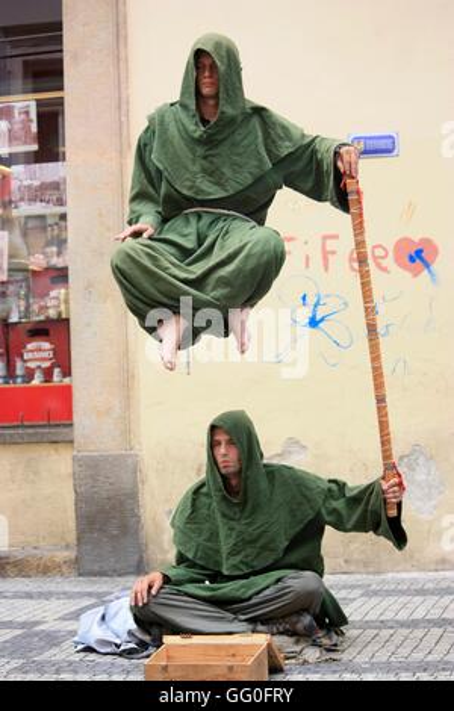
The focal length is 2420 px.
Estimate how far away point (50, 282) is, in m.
15.781
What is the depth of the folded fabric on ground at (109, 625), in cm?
1087.2
